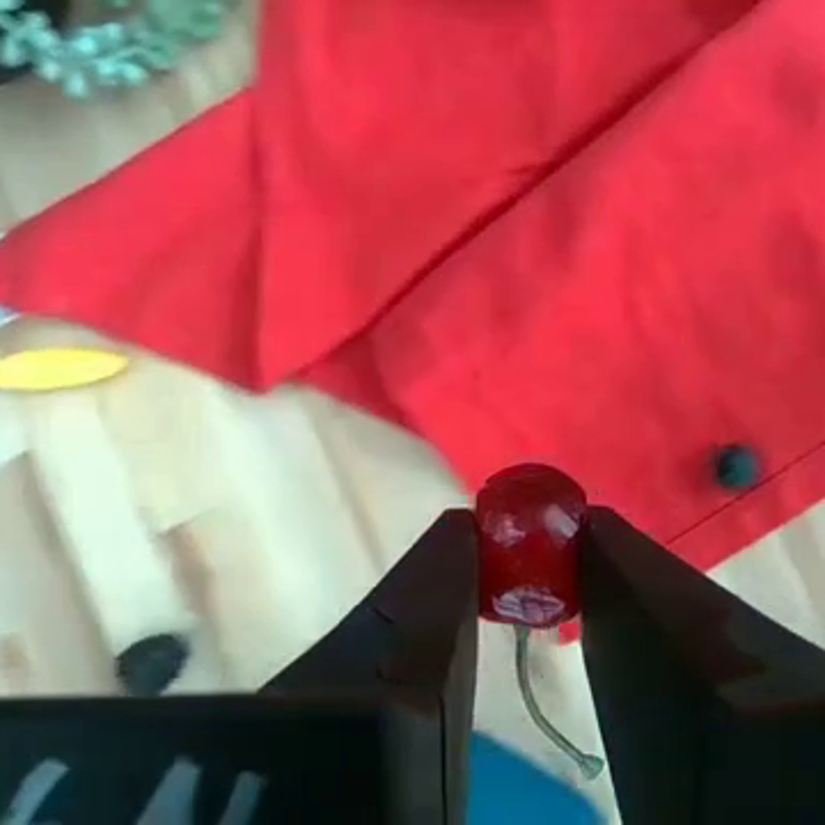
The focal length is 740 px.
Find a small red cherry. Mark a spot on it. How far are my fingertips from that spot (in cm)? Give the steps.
Where the fingertips would meet: at (535, 540), depth ≈ 10.9 cm
Small red cherry: at (532, 500), depth ≈ 9.8 cm
Forward = object depth − fingertip depth = 9.8 − 10.9 = -1.1 cm
Right of the fingertips ≈ -0.1 cm
Down from the fingertips ≈ -0.7 cm
Straight-line distance = √(forward² + right² + down²) = √((-1.1)² + (-0.1)² + (-0.7)²) = 1.3 cm
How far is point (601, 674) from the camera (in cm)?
8.6
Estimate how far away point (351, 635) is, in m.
0.068
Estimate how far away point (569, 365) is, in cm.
24.9
